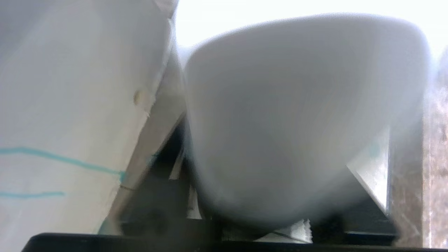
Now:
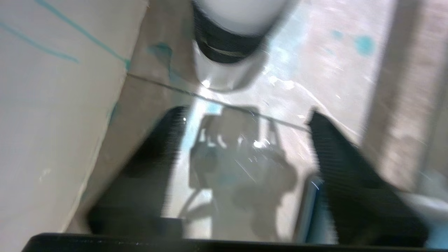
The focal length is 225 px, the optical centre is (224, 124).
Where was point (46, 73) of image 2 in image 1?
[21, 221]
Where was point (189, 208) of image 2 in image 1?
out of view
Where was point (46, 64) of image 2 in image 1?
[23, 211]
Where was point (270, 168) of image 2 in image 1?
out of view
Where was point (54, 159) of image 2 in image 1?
out of view
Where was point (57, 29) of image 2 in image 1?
[45, 170]
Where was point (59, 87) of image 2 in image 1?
[35, 229]
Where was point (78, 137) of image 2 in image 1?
out of view
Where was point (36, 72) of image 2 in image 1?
[7, 224]
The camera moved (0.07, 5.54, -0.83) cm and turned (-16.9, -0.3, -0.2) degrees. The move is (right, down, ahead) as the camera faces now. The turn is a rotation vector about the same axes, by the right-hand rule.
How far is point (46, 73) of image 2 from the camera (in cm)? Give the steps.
Match in image 1: (21, 221)
Lens distortion: small
Without the rotation = (21, 221) rotated by (16.9, 0.3, 0.2) degrees = (38, 148)
Disparity in y = 148 - 73 = 75 px
Pixels from centre = 148 - 124 = 24 px
Depth = (focal length * move down - pixels from centre * move ahead) / disparity = (225 * 5.54 - 24 * (-0.83)) / 75 = (1246.5 - (-19.92)) / 75 = 1266.42 / 75 = 16.9 cm
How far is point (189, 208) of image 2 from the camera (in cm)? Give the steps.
Match in image 1: out of view, so can't triangulate
Depth ~ 27.3 cm
